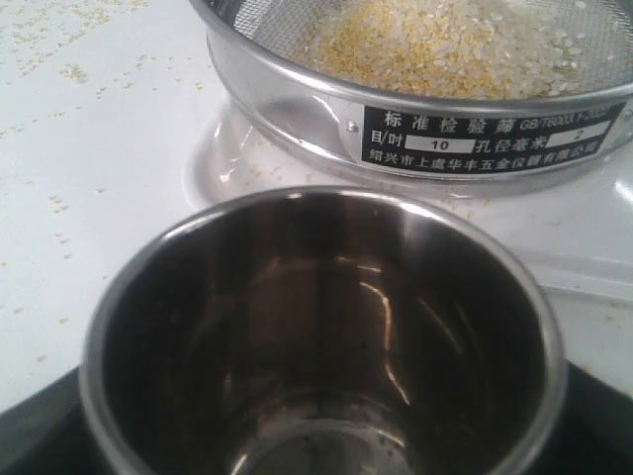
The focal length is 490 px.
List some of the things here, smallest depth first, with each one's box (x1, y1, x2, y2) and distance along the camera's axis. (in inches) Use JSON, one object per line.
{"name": "metal sieve", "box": [191, 0, 633, 190], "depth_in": 5.9}
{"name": "white plastic tray", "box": [0, 0, 633, 412], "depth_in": 8.6}

